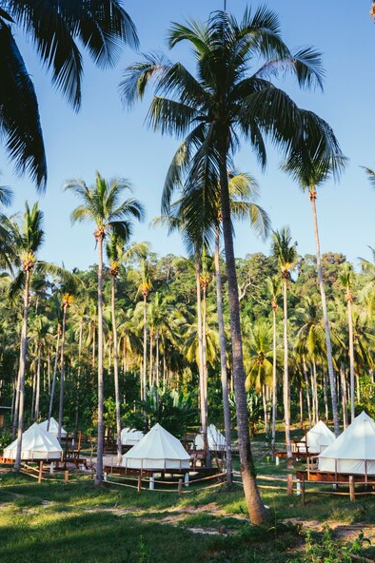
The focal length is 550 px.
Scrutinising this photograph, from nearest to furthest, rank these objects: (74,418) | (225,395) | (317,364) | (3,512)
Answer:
(3,512), (225,395), (74,418), (317,364)

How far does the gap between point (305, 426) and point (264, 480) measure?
4353 cm

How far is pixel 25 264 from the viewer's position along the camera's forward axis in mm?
31265

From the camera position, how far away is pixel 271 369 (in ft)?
179

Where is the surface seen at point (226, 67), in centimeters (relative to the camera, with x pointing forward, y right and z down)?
(1448, 101, -561)

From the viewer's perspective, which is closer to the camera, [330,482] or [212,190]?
[212,190]

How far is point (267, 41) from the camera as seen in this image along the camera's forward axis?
1440cm

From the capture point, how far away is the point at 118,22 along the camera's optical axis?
10.3m

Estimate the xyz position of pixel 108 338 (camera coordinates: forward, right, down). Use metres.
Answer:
(70.69, -10.13, 7.22)

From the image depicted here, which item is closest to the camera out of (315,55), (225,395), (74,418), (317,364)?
(315,55)

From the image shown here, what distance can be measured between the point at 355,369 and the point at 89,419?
99.7 ft

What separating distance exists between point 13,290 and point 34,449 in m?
9.76

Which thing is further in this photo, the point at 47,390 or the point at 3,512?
the point at 47,390

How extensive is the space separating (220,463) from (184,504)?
14.3m

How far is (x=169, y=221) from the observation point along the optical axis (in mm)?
27985

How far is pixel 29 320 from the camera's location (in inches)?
2846

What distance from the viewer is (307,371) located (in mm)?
73265

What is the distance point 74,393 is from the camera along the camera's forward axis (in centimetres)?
4875

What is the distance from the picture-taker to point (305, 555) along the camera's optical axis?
35.6 ft

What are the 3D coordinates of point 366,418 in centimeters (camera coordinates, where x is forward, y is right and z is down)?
(2231, 721, 552)

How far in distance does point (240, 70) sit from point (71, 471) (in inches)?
970

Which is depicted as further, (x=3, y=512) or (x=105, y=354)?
(x=105, y=354)

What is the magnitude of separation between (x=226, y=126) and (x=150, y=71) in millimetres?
2633
